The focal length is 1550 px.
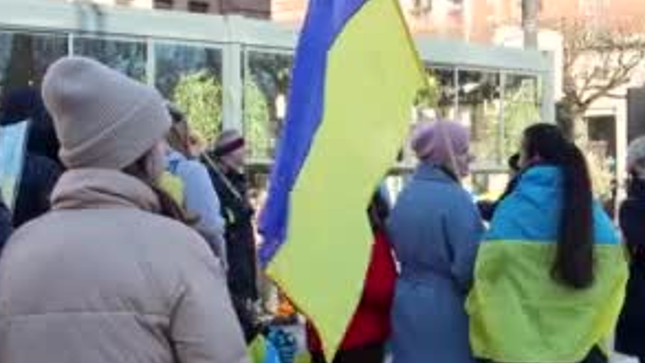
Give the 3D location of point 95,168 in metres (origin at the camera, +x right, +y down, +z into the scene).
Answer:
(-0.51, -0.03, 3.51)

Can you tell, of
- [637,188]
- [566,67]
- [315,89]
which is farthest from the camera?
[566,67]

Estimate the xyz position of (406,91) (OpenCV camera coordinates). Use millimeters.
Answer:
(344, -371, 6380)

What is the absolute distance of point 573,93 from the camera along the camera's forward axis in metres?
45.4

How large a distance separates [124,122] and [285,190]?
2.51 m

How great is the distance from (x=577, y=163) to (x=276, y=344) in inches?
119

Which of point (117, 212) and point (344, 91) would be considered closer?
point (117, 212)

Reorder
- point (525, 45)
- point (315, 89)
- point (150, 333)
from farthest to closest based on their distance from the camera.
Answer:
point (525, 45)
point (315, 89)
point (150, 333)

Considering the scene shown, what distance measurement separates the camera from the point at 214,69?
18101 mm

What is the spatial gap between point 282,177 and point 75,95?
2545mm

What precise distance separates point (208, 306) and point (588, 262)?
132 inches

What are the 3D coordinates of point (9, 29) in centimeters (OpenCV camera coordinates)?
(-318, -155, 1592)

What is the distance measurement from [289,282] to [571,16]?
4252 centimetres

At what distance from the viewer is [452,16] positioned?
51778mm

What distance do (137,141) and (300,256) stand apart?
2455mm

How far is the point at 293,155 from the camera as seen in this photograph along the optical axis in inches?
239

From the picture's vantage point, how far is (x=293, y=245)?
5944 millimetres

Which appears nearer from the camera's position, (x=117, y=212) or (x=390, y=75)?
(x=117, y=212)

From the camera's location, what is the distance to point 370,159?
20.4 feet

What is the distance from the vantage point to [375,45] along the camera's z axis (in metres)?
6.33

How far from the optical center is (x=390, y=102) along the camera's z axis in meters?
6.33

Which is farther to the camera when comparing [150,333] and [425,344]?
[425,344]

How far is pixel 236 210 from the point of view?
881 centimetres
